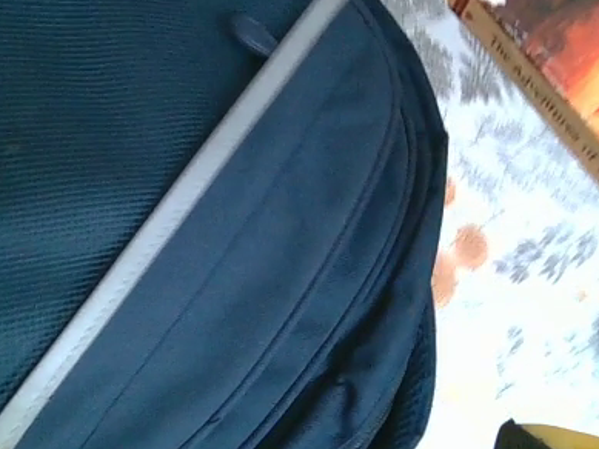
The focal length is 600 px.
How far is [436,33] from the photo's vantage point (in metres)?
0.396

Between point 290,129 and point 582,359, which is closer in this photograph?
point 290,129

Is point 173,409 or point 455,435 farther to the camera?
point 455,435

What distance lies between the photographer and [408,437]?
0.264 m

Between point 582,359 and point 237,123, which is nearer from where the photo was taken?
point 237,123

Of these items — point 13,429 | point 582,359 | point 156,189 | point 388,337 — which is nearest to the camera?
point 13,429

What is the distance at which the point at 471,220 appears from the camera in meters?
0.385

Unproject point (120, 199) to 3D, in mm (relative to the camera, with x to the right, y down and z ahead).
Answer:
(-61, -9, 198)

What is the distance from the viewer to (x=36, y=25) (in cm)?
19.5

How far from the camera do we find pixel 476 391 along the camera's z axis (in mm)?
364

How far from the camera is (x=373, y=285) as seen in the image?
261 mm

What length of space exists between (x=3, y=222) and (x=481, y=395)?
29.2 centimetres

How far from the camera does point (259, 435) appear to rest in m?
0.228

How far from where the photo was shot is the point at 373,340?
0.841 feet

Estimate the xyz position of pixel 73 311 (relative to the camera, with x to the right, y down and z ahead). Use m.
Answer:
(-0.072, 0.028, 0.185)

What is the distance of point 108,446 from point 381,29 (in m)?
0.212

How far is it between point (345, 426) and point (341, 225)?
82 millimetres

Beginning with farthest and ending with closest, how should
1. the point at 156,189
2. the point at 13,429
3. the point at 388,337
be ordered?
the point at 388,337 → the point at 156,189 → the point at 13,429

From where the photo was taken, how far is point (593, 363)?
0.424 meters

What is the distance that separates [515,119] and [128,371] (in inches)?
12.92

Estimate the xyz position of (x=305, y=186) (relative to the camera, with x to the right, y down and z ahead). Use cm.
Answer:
(0.2, -1.4, 23.3)

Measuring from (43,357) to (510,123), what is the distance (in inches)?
13.51

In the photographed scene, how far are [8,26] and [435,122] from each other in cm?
19.5
